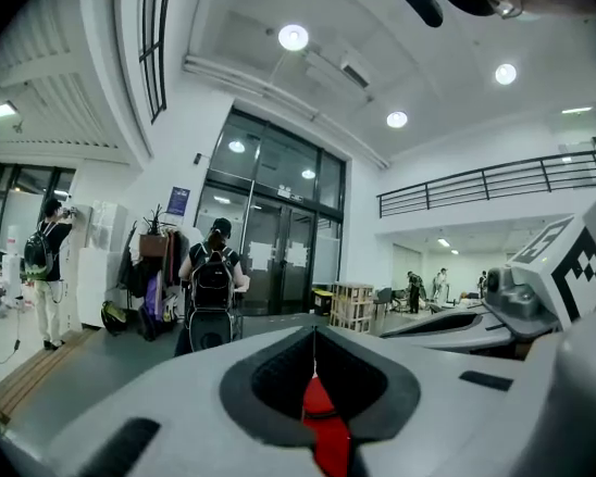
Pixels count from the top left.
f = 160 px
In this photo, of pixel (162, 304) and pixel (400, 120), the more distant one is pixel (400, 120).
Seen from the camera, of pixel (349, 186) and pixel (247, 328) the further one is pixel (349, 186).
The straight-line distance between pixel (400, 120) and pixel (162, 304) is 5.91 m.
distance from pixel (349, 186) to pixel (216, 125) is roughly 3.57 m
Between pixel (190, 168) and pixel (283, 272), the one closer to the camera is pixel (190, 168).
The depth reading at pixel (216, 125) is 2.77 m.
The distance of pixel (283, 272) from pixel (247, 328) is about 1.39 m.
